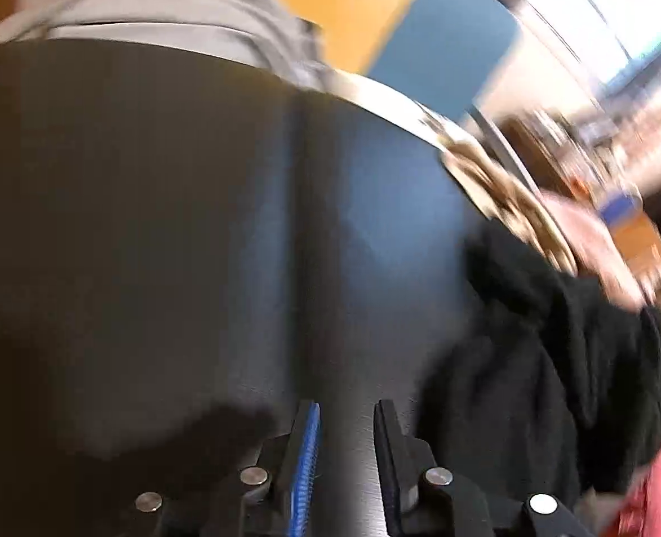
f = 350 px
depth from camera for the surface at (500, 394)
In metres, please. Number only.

0.207

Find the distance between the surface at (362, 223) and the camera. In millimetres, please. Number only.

280

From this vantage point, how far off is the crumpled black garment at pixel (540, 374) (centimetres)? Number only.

22.9

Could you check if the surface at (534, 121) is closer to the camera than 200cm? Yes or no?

yes

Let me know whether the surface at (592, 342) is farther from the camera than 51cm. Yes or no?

no

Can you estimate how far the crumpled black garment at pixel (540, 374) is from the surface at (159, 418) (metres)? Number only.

0.264

